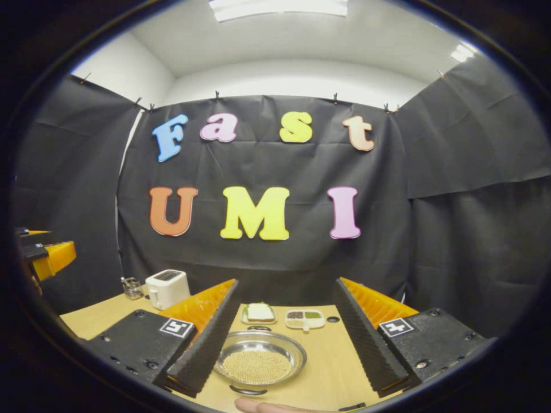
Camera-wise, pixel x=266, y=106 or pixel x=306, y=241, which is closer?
pixel x=306, y=241
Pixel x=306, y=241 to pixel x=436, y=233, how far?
about 27 inches
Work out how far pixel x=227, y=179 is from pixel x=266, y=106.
about 24 inches
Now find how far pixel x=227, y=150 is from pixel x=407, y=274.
about 53 inches
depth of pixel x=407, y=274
about 32 inches
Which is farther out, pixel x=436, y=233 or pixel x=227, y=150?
pixel x=227, y=150
